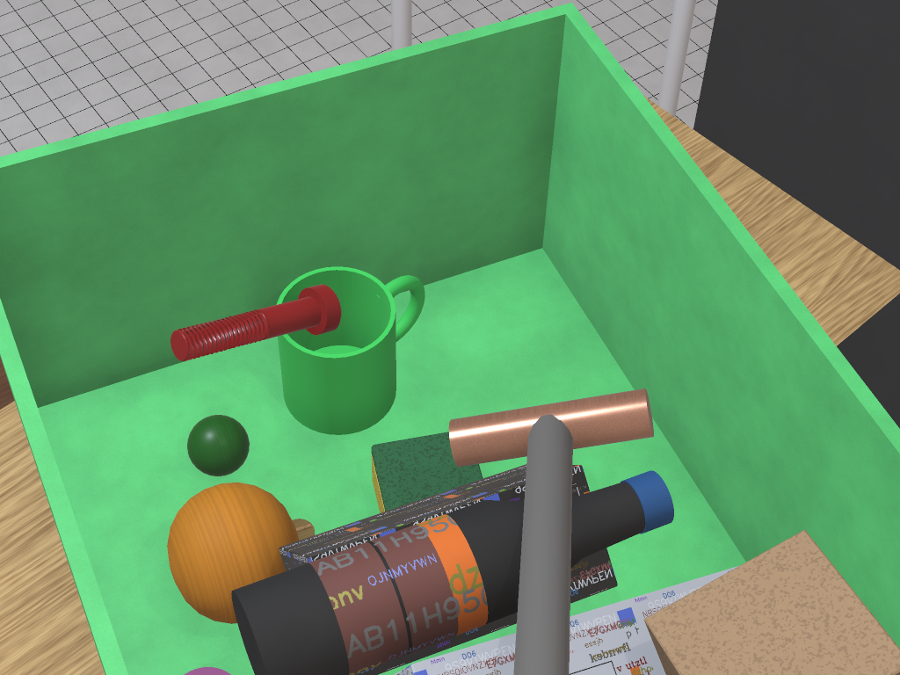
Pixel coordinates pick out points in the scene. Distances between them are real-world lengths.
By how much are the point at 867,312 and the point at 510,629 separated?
0.371m

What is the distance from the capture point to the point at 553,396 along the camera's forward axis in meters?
1.051

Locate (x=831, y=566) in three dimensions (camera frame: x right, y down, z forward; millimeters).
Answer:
(176, 105, 709)

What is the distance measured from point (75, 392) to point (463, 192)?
11.68 inches

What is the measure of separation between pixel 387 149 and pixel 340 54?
1.407m

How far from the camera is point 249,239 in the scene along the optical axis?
1001mm

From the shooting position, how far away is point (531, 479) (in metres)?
0.795

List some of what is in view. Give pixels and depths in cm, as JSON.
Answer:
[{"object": "bolt", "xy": [260, 324], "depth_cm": 94.9}, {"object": "mug", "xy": [353, 376], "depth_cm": 98.1}]

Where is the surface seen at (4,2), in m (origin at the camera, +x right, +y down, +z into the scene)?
(-0.701, -0.528, 2.423)

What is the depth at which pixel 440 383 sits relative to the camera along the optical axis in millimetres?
1056

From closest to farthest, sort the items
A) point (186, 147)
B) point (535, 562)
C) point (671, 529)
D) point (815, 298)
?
1. point (535, 562)
2. point (186, 147)
3. point (671, 529)
4. point (815, 298)

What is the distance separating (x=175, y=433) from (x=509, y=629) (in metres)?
0.262

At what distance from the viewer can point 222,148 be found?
3.063ft

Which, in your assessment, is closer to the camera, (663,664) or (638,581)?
(663,664)

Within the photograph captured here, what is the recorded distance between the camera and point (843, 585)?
0.700 m

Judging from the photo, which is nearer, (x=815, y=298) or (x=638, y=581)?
(x=638, y=581)

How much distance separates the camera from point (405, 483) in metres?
0.958

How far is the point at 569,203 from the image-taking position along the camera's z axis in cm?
106.3
